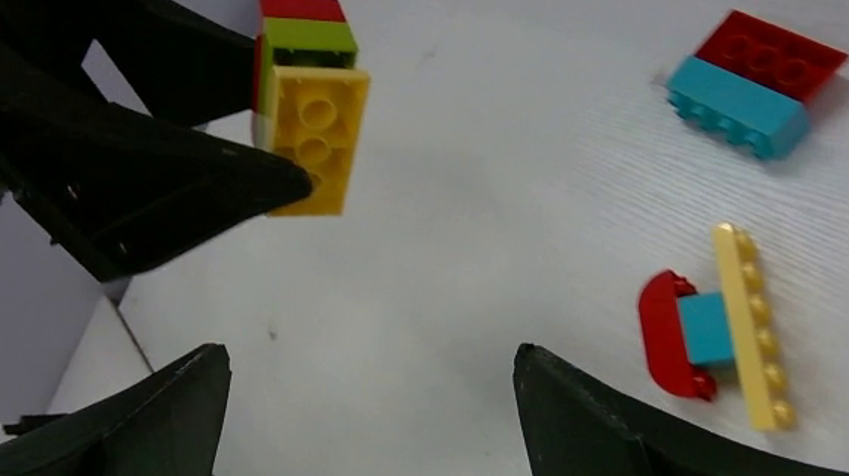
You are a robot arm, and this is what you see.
> Suppose the yellow bar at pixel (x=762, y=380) and a cup placed at the exact middle of the image trade positions. Which way does the yellow bar travel, left or right?
Left
> If the camera image were mistakenly flipped horizontally, would the glossy red brick at pixel (x=750, y=47) appear to the left or right of the gripper?
Left
